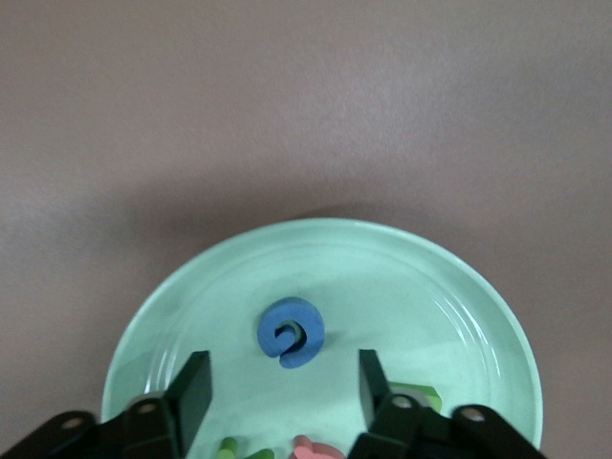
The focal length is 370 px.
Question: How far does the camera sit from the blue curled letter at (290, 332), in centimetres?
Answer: Estimated at 17.5 centimetres.

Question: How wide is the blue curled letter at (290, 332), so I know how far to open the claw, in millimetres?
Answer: Maybe 33 millimetres.

